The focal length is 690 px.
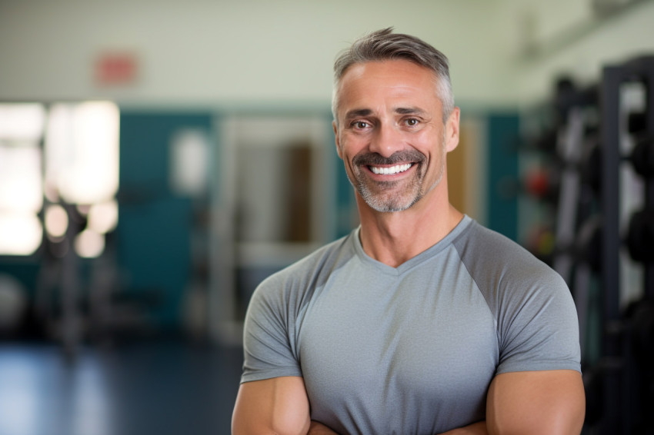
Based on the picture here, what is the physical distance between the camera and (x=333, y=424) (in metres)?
1.27

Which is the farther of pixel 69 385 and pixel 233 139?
pixel 233 139

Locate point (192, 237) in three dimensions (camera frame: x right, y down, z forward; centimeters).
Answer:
(-123, 19, 632)

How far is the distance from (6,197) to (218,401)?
3528mm

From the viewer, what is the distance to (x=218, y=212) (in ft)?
20.5

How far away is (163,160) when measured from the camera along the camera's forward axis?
20.7ft

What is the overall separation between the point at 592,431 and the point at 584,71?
255 cm

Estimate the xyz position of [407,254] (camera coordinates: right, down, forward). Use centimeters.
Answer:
(16, 7, 133)

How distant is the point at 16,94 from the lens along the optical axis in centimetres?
627

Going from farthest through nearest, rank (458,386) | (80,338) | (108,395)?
(80,338)
(108,395)
(458,386)

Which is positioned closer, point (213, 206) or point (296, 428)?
point (296, 428)

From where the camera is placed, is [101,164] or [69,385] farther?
[101,164]

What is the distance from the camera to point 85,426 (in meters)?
3.48

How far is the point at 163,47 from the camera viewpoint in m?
6.19

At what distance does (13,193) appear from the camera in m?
6.33

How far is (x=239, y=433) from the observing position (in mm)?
1271

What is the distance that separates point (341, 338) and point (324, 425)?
0.56ft

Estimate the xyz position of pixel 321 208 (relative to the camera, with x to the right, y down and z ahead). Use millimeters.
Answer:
(-52, -80, 6238)

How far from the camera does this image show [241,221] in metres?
6.24

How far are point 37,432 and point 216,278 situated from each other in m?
2.96

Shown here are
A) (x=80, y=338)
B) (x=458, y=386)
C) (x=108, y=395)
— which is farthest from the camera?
(x=80, y=338)

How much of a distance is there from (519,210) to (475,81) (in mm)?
1205

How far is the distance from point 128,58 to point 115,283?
2.04 m
